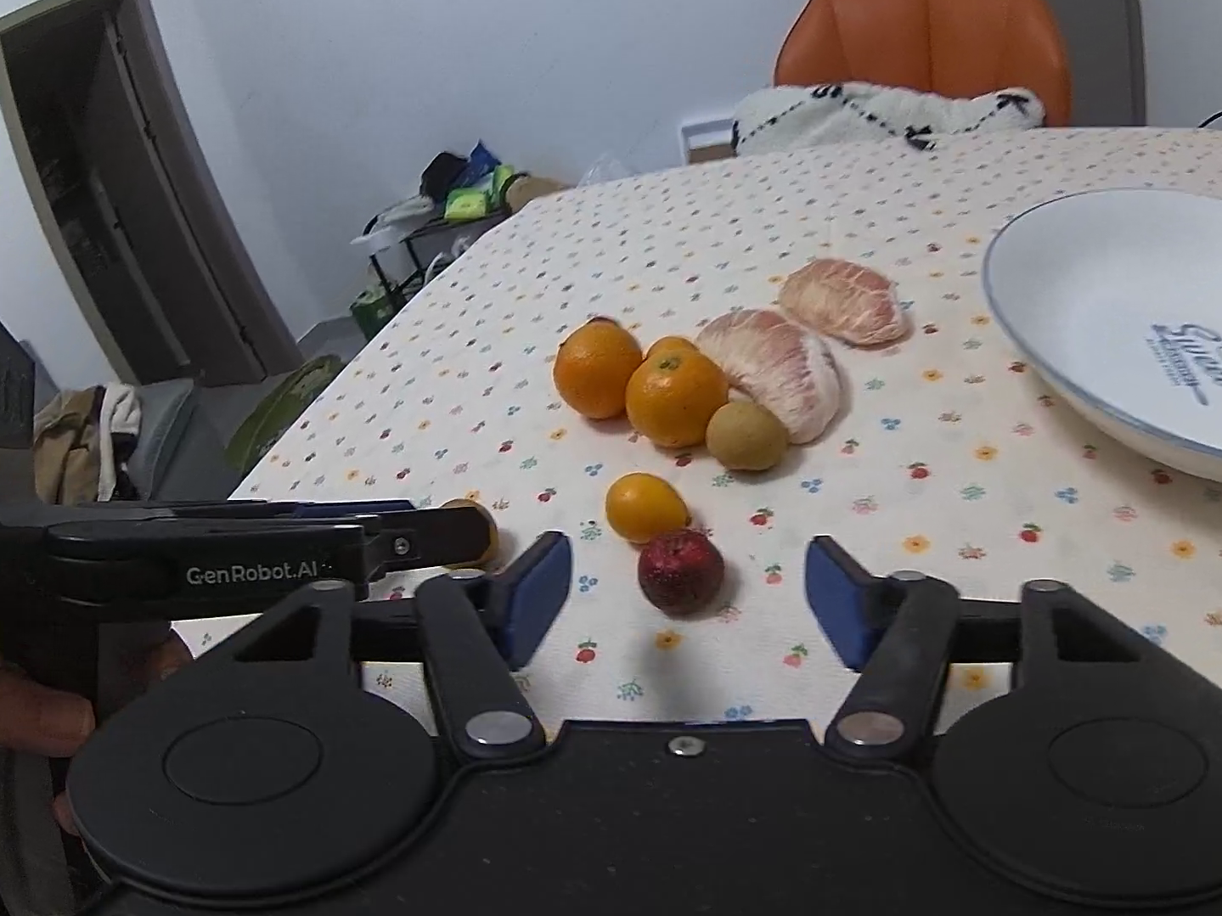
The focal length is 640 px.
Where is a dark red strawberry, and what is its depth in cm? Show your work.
Location: (679, 572)
Endpoints: (666, 532), (698, 614)
Size in pixels = √((698 - 666)² + (614 - 532)²) = 88 px
Real size ≈ 2.7 cm
Depth = focal length · real size / size in pixels = 640 · 2.7 / 88 = 19.6 cm
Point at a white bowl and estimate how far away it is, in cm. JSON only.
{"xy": [1136, 275], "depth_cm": 24.5}
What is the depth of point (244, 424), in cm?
220.9
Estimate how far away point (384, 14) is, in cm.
165.2
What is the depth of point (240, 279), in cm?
221.9
